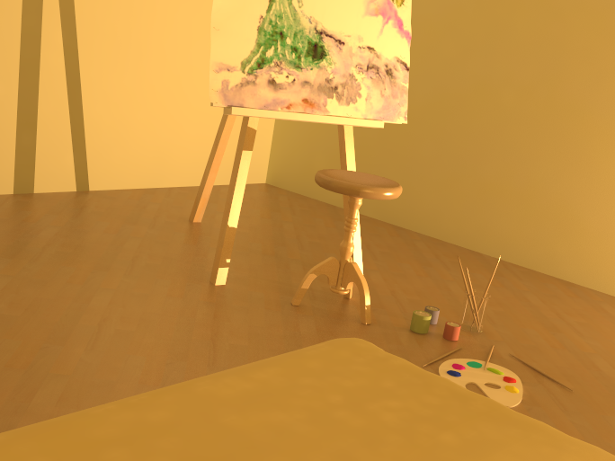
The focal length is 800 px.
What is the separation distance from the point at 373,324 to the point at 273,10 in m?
1.36

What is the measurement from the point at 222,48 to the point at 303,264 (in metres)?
1.17

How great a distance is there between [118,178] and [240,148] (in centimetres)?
167

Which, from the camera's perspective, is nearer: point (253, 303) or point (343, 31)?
point (253, 303)

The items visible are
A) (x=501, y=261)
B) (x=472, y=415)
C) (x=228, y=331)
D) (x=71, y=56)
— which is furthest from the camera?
(x=501, y=261)

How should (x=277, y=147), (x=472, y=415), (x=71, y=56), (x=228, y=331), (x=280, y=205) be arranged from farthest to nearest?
(x=277, y=147)
(x=280, y=205)
(x=71, y=56)
(x=228, y=331)
(x=472, y=415)

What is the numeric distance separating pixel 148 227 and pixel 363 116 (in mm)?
1257

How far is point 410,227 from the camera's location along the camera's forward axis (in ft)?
16.4

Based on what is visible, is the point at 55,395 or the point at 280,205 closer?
the point at 55,395

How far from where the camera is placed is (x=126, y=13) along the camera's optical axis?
451 cm

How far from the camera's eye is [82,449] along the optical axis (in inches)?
45.1

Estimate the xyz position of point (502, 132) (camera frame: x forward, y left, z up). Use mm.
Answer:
(4563, -1102, 556)

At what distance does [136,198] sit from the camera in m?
4.65

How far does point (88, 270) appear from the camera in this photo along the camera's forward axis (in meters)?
3.23

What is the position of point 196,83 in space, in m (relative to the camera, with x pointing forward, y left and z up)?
(5.04, 0.71, 0.94)

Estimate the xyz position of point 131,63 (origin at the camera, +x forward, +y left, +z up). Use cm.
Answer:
(462, 103, 98)

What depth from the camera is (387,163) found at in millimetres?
5086

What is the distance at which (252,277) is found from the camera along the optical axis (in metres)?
3.52

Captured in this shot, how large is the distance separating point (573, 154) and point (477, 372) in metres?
1.91

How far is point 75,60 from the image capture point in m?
4.34

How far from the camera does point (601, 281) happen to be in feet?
14.0

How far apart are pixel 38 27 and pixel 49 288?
179cm

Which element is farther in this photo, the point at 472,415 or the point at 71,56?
the point at 71,56
